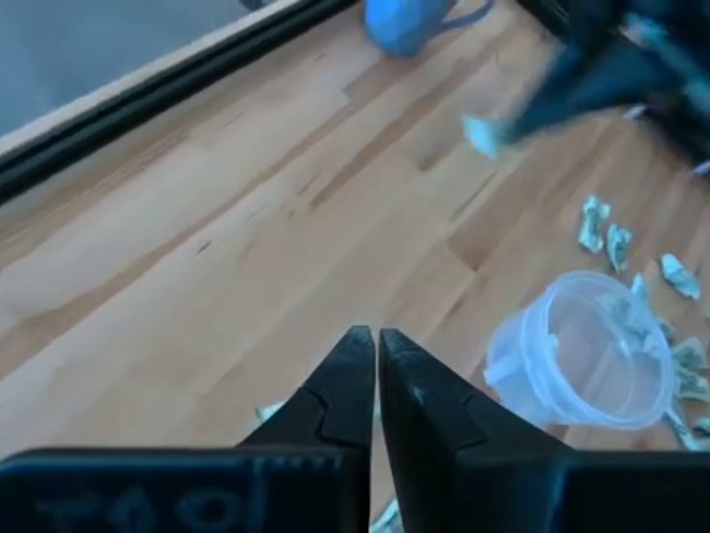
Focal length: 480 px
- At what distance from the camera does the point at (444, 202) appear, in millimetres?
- 442mm
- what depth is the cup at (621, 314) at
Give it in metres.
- 0.356m
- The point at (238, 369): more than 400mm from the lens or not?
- no
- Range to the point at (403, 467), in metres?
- 0.084m
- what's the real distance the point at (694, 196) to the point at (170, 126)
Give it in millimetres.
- 584mm
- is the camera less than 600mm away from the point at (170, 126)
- yes
